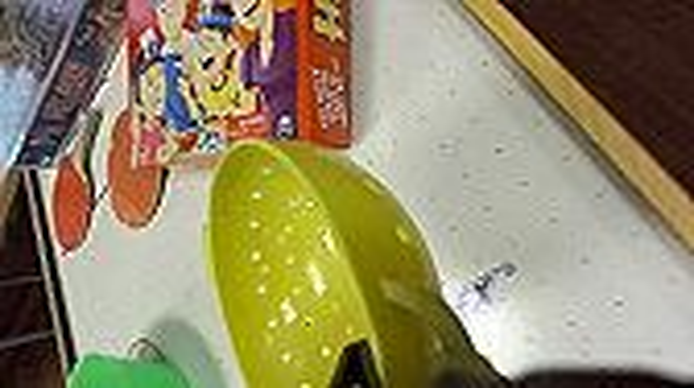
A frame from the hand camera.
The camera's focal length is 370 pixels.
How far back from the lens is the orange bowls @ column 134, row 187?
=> 20.0 inches
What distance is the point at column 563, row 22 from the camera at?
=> 33.7 inches
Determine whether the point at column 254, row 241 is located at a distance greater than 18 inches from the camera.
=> No
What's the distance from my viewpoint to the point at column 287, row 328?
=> 7.2 inches
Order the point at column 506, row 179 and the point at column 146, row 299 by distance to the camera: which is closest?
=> The point at column 506, row 179
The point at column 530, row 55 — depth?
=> 8.0 inches
